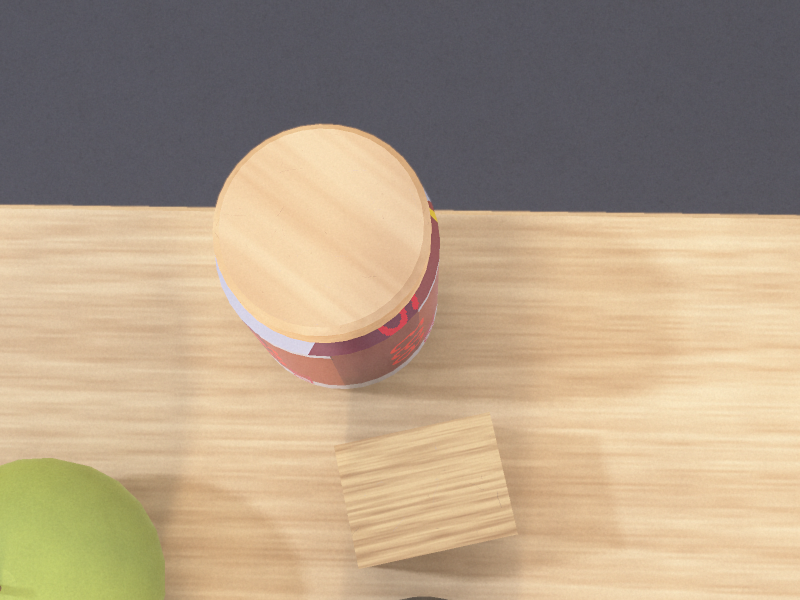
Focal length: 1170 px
camera-to-surface at (515,217) distance = 16 inches
viewer distance to the block at (425,490) = 14 inches
farther target (the jar at (329,254), the surface at (754,116)) = the surface at (754,116)
farther object (the surface at (342,203) | the surface at (703,470)) = the surface at (703,470)
estimated depth of the surface at (540,58) = 42 inches
the surface at (383,489) depth (from camera) = 14 inches
distance from the block at (425,490) to the jar at (329,254) = 3 inches
